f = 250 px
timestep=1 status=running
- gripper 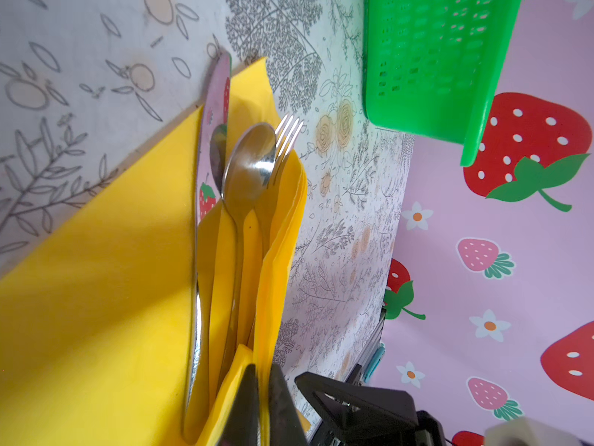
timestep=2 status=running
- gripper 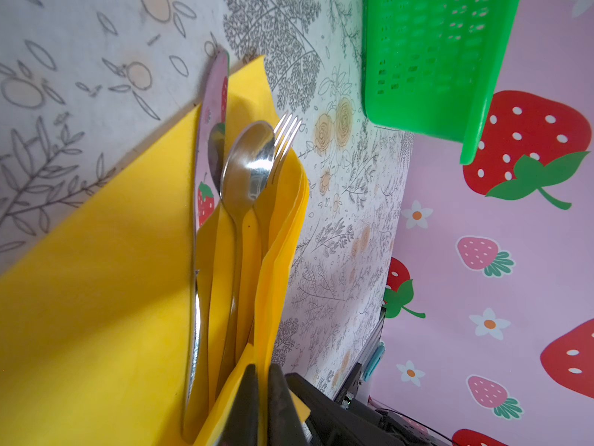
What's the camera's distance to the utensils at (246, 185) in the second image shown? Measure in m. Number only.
0.123
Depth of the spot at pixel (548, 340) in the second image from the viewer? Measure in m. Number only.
0.538
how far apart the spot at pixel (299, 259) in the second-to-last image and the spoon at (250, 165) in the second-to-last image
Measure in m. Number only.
0.109
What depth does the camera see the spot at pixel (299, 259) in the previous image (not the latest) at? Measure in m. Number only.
0.211
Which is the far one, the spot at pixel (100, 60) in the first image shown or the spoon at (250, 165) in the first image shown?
spoon at (250, 165) in the first image shown
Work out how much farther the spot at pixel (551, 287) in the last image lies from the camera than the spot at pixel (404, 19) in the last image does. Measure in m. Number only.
0.318
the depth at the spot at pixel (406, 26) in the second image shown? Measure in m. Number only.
0.212
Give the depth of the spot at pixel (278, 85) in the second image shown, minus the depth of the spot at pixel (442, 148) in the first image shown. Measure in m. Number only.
-0.436
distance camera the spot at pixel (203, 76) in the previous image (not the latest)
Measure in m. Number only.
0.104
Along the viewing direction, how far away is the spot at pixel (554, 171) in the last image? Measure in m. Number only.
0.510
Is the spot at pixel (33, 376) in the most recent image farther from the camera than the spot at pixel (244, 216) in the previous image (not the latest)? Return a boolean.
False
